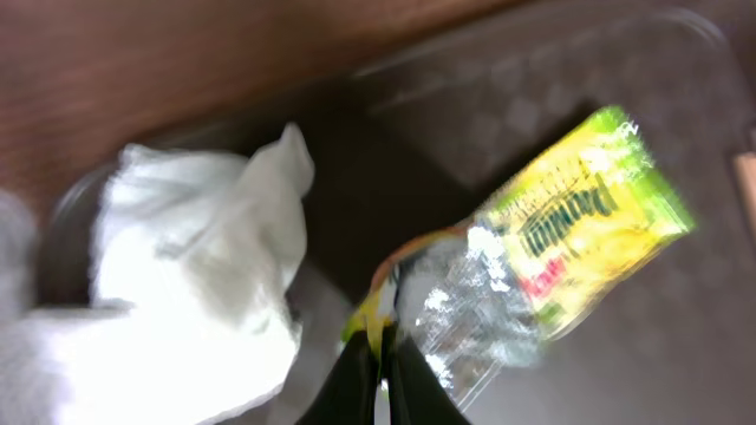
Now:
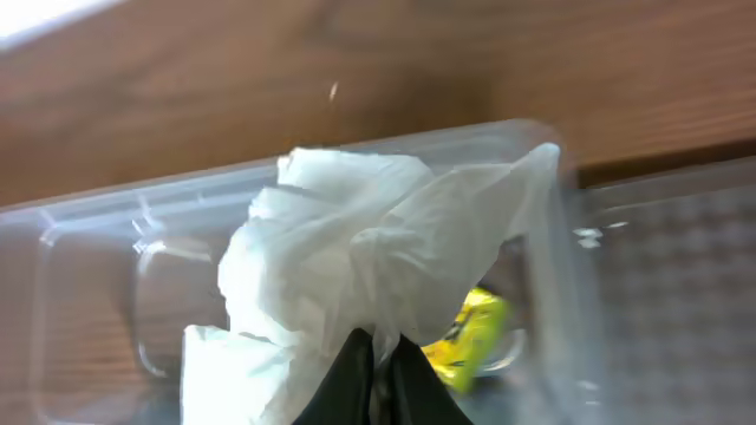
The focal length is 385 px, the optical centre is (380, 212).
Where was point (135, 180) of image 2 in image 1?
out of view
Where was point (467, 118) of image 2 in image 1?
out of view
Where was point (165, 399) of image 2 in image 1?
out of view
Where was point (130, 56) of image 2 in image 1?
out of view
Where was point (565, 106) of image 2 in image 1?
[90, 30]
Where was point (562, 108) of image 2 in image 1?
[87, 32]
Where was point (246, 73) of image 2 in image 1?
out of view
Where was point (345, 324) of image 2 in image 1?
moved
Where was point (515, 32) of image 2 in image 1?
out of view
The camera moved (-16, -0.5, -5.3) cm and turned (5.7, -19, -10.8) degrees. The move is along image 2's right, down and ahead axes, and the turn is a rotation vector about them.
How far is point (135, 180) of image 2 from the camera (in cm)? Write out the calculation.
Match in image 1: out of view, so can't triangulate
Depth by eye ≈ 32.3 cm
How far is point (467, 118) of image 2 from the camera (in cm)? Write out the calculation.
Match in image 1: out of view, so can't triangulate
Depth by eye ≈ 25.3 cm
